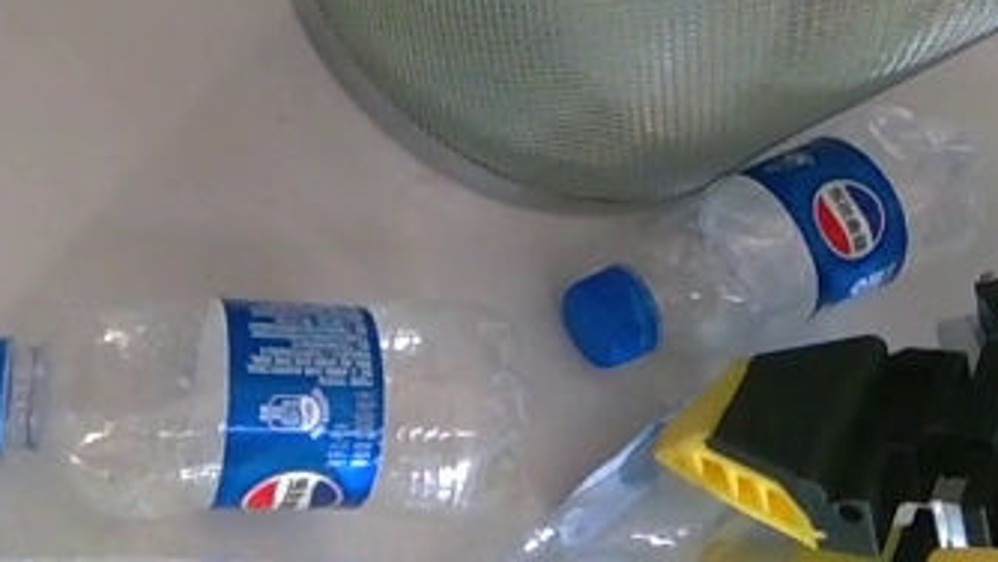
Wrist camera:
Comparing the blue label at [309, 372] with the blue cap at [614, 321], the object at greater depth is the blue cap.
The estimated width of the blue label at [309, 372] is 1.5 inches.
The real-world width of the blue cap at [614, 321] is close to 1.1 inches.
